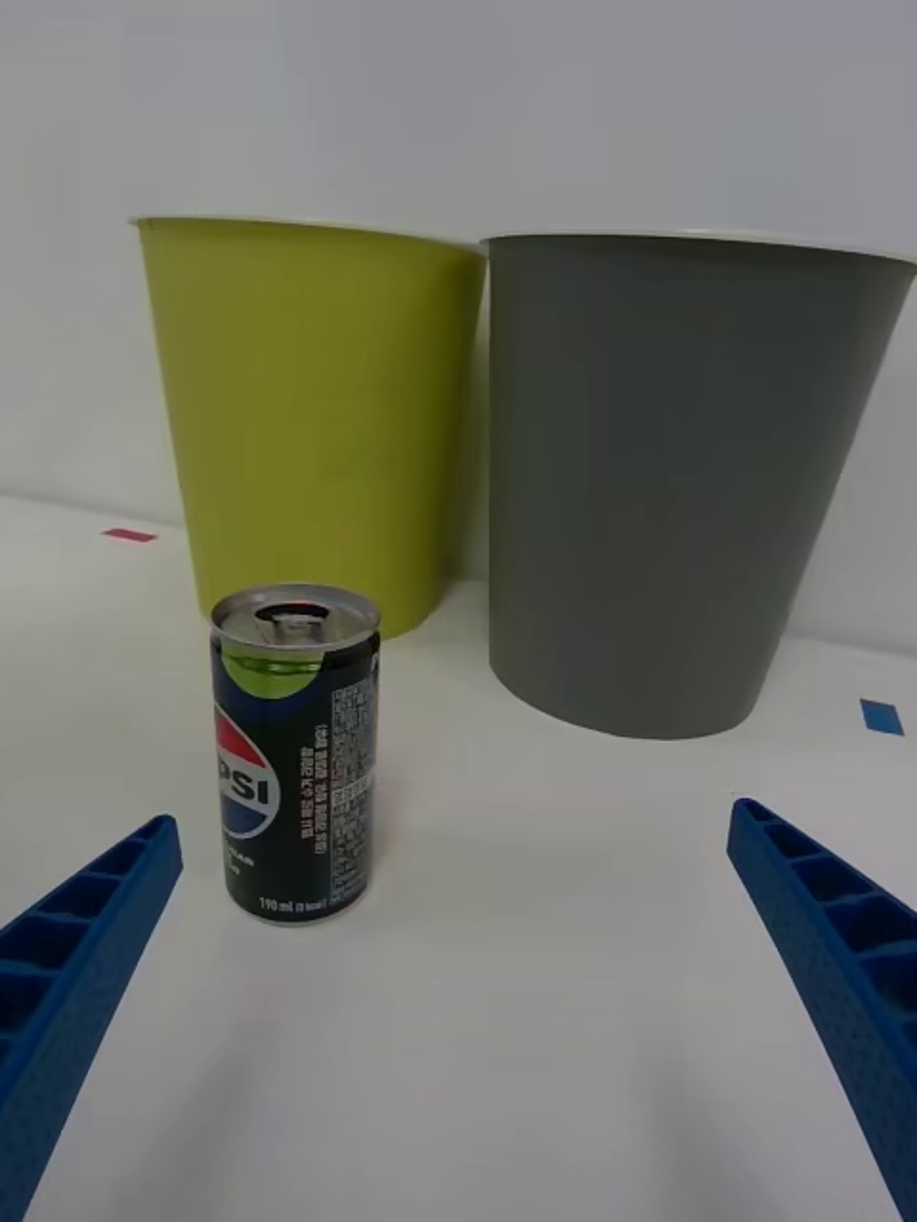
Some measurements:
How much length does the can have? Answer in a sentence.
The actual length of the can is close to 11.3 centimetres.
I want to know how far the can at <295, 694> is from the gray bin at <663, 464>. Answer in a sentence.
Taking depth into account, the can at <295, 694> and the gray bin at <663, 464> are 19.1 centimetres apart.
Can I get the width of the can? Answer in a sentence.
Side to side, the width of the can is about 4.8 centimetres.
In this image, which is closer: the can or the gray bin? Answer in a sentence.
Of the can and the gray bin, the camera is closer to the can.
